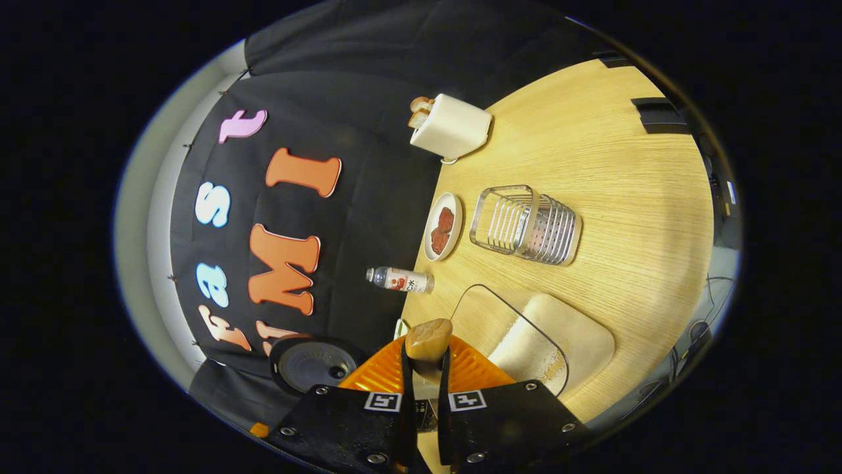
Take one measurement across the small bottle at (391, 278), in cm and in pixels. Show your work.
Real size ~ 18.3 cm
Opposite edges: (366, 274), (432, 285)
Size in the image = sqrt((432 - 366)**2 + (285 - 274)**2) = 67 px
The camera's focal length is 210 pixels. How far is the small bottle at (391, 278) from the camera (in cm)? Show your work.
Distance = focal length * real size / size in the image = 210 * 18.3 / 67 = 57.4 cm
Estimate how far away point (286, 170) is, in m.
0.624
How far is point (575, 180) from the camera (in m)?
0.206
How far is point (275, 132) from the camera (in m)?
0.571
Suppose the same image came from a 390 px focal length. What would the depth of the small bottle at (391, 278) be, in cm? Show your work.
Distance = focal length * real size / size in the image = 390 * 18.3 / 67 = 106.5 cm
